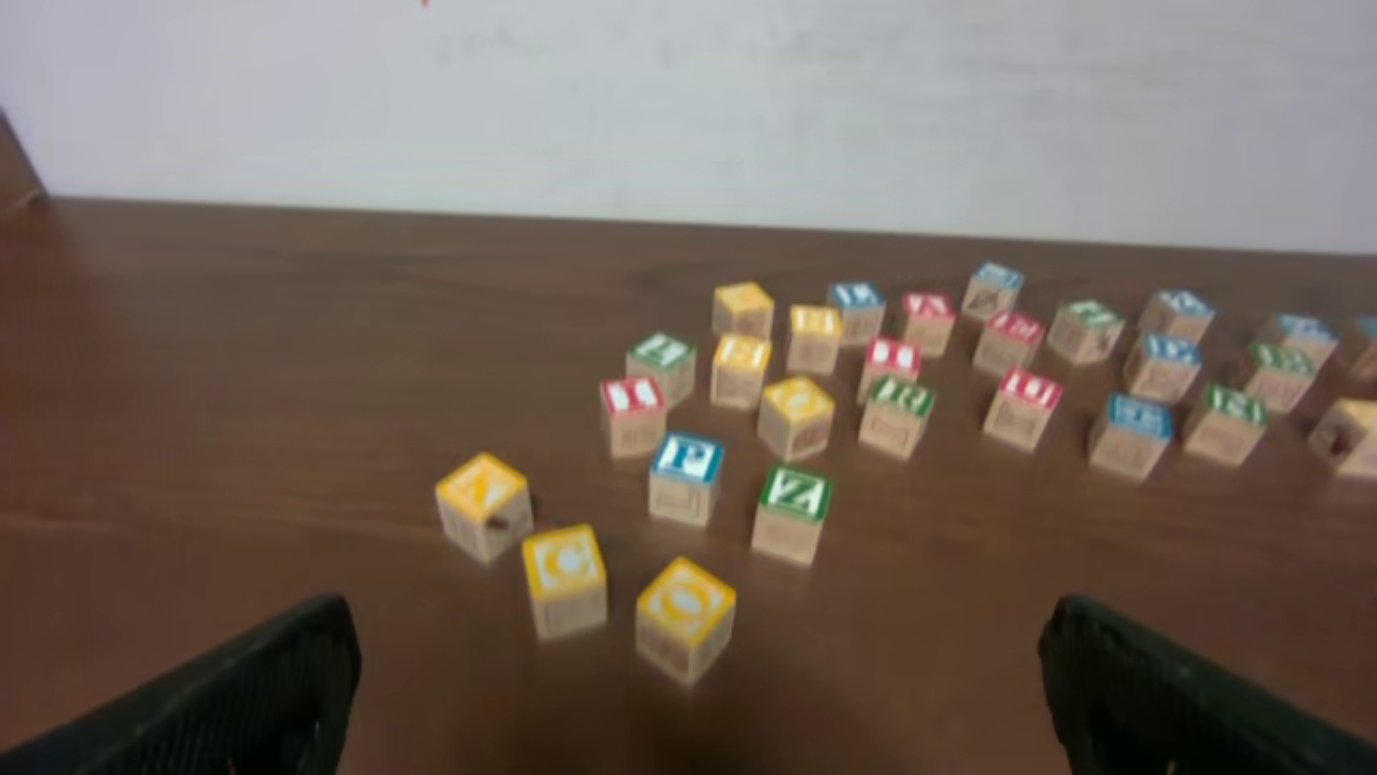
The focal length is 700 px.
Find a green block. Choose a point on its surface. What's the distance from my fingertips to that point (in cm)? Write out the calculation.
Where the fingertips would meet: at (686, 635), depth ≈ 9.5 cm
Green block: at (797, 494), depth ≈ 31.8 cm
Forward = object depth - fingertip depth = 31.8 - 9.5 = 22.3 cm
Right of the fingertips ≈ 4.8 cm
Down from the fingertips ≈ 1.4 cm
Straight-line distance = √(forward² + right² + down²) = √(22.3² + 4.8² + 1.4²) = 22.9 cm
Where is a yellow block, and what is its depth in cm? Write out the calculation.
Pixel: (685, 599)
Opposite edges: (654, 579), (718, 622)
Size in pixels = √((718 - 654)² + (622 - 579)²) = 77 px
True size ≈ 3.0 cm
Depth = focal length × true size / size in pixels = 700 × 3.0 / 77 = 27.3 cm
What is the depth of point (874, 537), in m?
0.341
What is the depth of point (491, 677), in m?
0.274
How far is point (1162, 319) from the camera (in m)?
0.480
